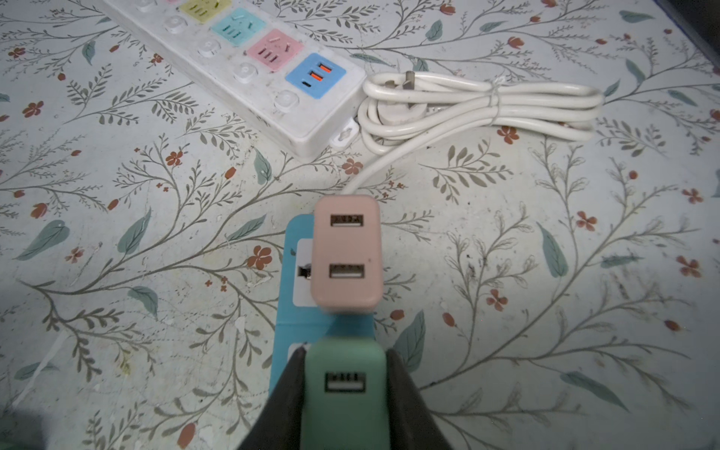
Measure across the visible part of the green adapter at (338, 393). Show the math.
True size: about 2.5 cm
Opposite edges: (304, 393), (386, 393)
Size in the image = 386 - 304 = 82 px
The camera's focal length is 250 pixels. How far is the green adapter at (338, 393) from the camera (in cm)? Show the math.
Distance from the camera = focal length * true size / size in the image = 250 * 2.5 / 82 = 7.6 cm
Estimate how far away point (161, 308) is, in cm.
15.7
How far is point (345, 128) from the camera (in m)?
0.198
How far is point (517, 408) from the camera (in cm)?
13.6
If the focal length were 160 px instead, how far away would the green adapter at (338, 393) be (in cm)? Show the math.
Distance from the camera = focal length * true size / size in the image = 160 * 2.5 / 82 = 4.9 cm
